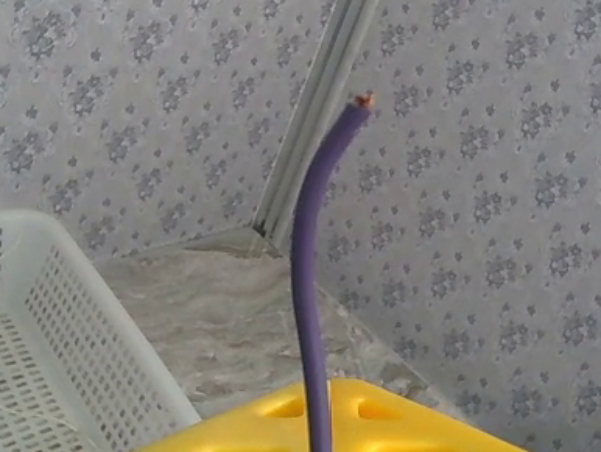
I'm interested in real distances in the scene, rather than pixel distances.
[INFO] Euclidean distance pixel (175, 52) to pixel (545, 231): 496 mm
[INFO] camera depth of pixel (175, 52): 700 mm
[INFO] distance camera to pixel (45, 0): 557 mm
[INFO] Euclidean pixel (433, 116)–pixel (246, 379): 418 mm
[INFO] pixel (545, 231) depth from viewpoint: 747 mm
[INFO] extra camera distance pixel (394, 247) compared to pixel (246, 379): 183 mm
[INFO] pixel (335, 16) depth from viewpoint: 853 mm
